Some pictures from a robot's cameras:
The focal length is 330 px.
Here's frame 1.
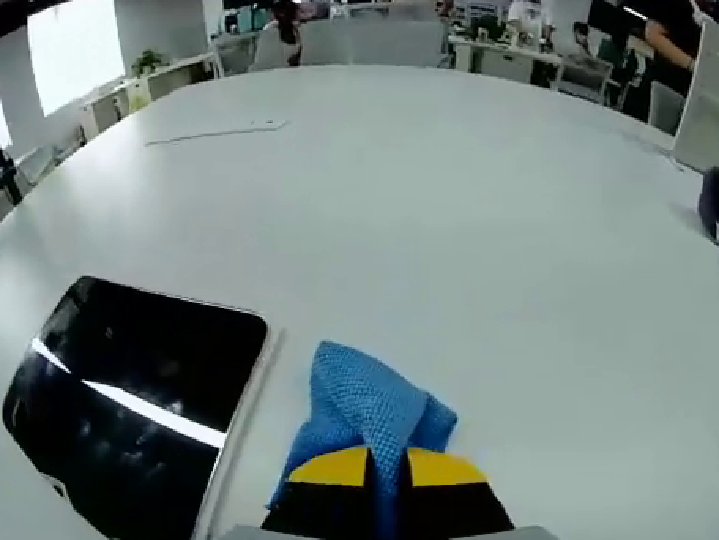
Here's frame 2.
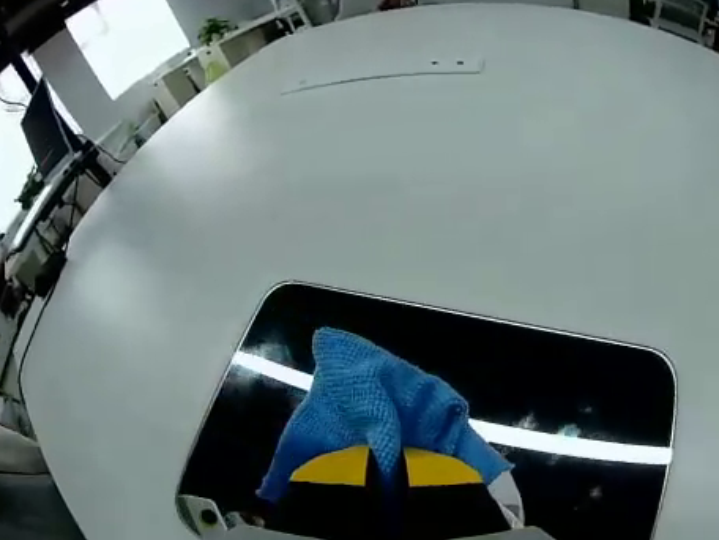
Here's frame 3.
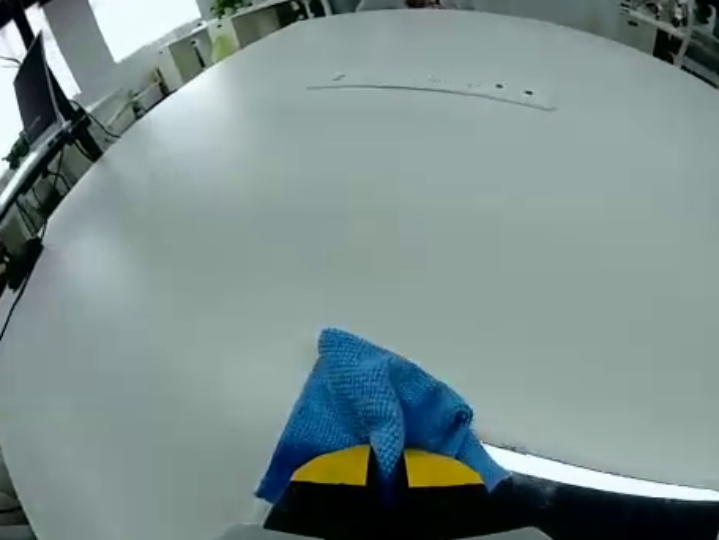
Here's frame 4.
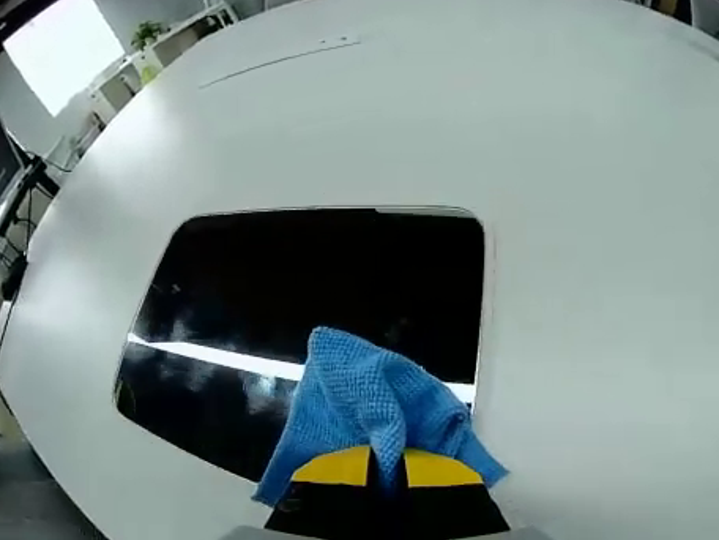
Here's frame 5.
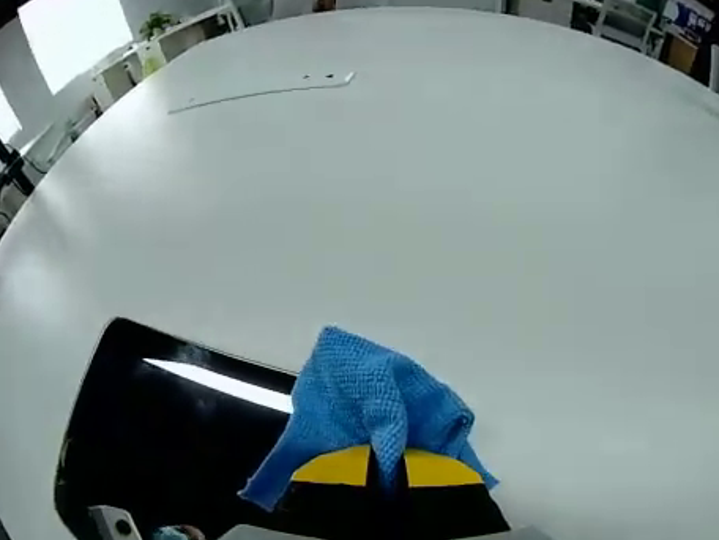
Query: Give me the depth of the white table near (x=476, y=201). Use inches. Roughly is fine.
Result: 8
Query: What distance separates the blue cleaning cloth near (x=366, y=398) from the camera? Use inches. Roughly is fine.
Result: 4
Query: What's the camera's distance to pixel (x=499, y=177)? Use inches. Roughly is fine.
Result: 9
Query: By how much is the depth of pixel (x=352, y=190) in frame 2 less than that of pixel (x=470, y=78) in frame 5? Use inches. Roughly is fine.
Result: 4
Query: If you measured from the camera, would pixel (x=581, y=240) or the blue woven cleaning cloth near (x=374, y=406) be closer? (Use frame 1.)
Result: blue woven cleaning cloth near (x=374, y=406)
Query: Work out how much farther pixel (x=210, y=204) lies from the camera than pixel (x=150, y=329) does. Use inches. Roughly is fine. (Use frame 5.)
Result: 3
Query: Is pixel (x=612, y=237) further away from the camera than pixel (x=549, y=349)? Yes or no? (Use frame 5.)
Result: Yes.
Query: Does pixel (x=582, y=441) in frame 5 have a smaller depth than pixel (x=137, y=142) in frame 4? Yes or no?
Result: Yes.
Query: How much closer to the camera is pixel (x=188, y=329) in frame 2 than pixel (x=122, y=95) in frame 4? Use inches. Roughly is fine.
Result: 122
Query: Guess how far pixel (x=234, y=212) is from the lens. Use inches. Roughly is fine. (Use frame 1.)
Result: 11
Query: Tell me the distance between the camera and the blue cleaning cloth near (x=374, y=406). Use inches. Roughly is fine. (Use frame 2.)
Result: 4
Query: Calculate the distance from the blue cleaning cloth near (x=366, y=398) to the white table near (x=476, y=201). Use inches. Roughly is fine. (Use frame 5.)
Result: 6
